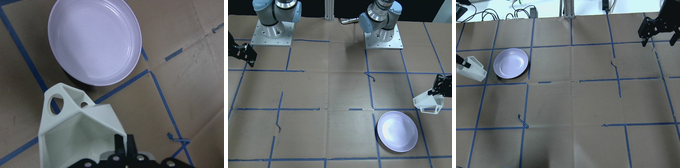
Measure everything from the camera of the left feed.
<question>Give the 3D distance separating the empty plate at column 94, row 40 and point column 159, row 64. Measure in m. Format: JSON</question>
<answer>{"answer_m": 0.183}</answer>
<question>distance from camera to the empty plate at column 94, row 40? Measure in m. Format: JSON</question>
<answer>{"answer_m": 0.344}</answer>
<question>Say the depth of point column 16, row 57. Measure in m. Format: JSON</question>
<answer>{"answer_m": 0.285}</answer>
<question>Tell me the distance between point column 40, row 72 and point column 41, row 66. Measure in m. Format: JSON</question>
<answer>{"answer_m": 0.011}</answer>
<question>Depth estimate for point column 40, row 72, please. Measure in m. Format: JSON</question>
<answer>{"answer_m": 0.301}</answer>
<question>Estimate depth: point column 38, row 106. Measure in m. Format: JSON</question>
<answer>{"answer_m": 0.299}</answer>
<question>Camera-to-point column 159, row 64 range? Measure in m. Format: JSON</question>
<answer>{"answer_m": 0.422}</answer>
